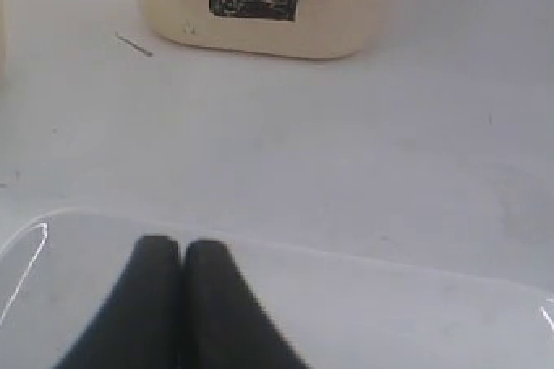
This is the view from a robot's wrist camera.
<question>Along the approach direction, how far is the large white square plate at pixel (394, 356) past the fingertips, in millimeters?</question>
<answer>Around 157 millimeters</answer>
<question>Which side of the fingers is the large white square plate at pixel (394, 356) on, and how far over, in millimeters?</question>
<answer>Right 87 millimeters</answer>
